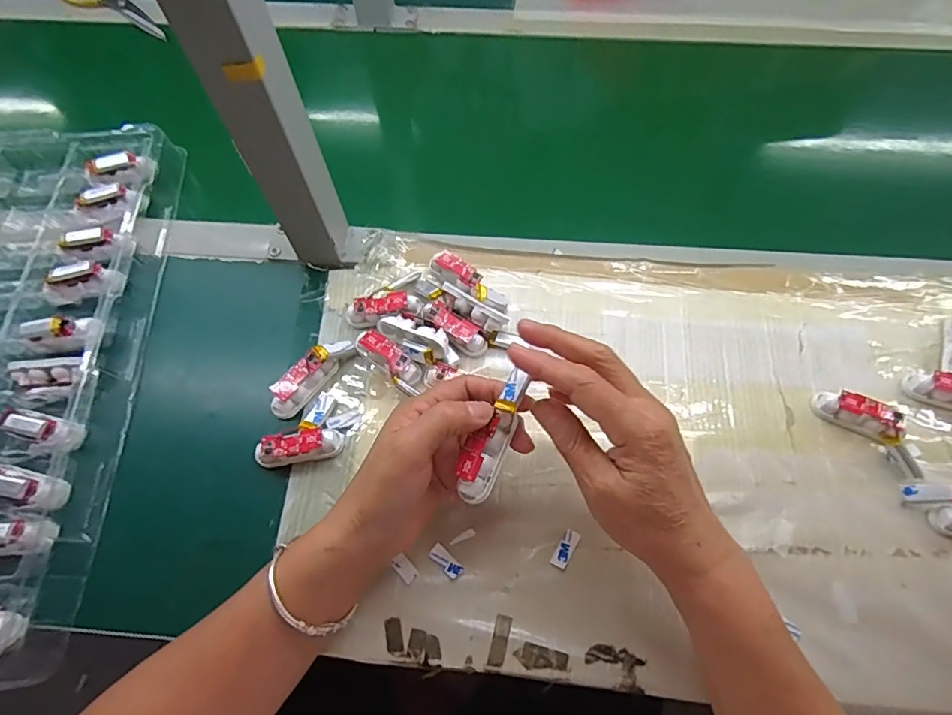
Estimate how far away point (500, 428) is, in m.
0.301
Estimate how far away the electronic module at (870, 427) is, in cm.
37.1
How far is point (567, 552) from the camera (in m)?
0.345
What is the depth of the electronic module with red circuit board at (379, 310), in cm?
41.9
